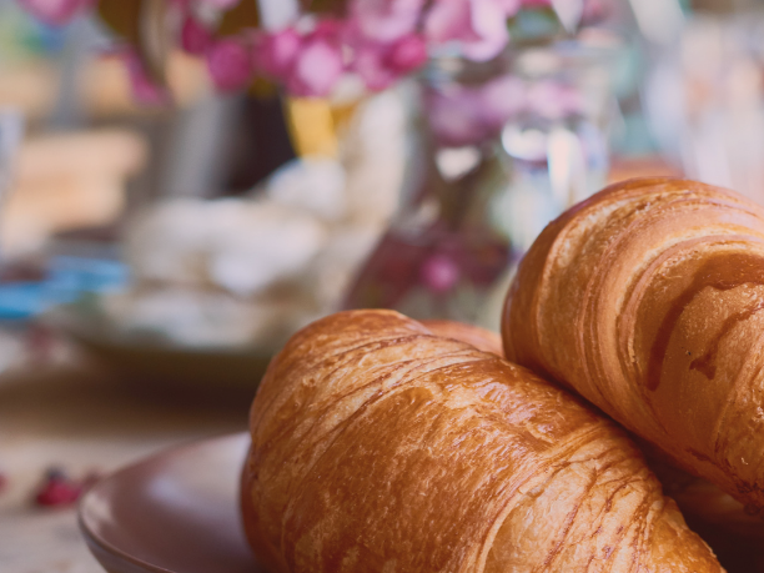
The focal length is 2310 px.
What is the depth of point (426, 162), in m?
0.794
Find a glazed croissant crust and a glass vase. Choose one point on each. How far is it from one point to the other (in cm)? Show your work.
Glazed croissant crust: at (457, 488), depth ~ 52.6 cm
Glass vase: at (488, 175), depth ~ 78.5 cm
Offset across the image ~ 8.6 cm
Depth offset = 78.5 - 52.6 = 25.9 cm
Distance = sqrt(offset across the image**2 + depth offset**2) = sqrt(8.6**2 + 25.9**2) = 27.3 cm
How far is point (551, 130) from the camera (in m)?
0.786
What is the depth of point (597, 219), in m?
0.554
